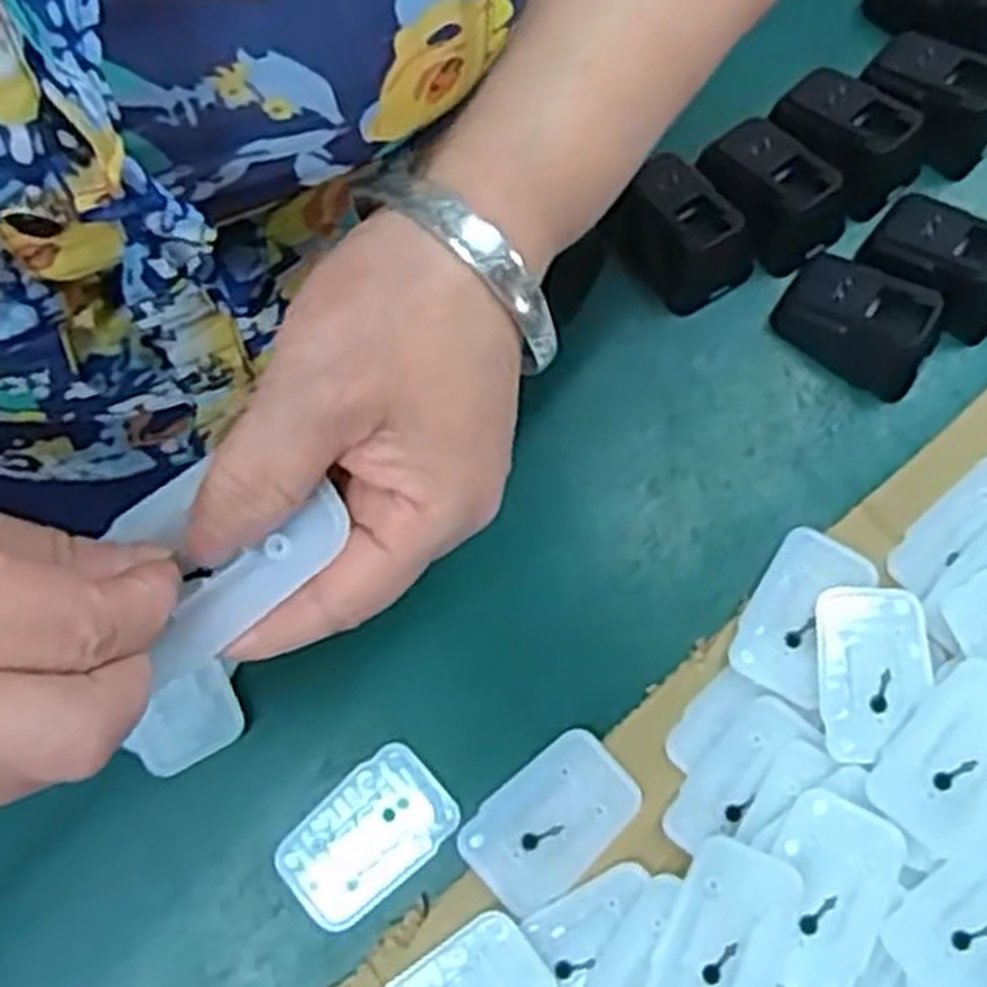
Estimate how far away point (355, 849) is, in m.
0.45
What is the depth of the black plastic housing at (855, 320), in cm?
48.6
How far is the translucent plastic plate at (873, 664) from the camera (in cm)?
44.8
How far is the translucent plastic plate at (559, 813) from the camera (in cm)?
44.7
